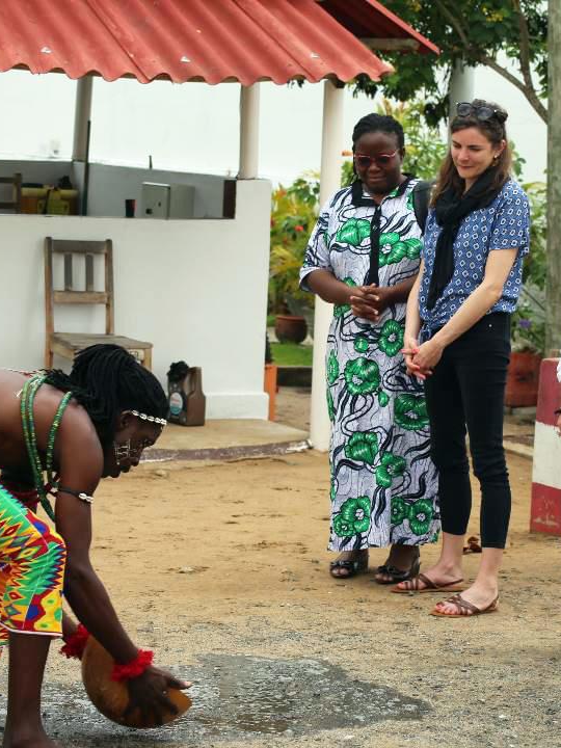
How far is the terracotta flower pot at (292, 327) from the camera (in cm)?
1477.3
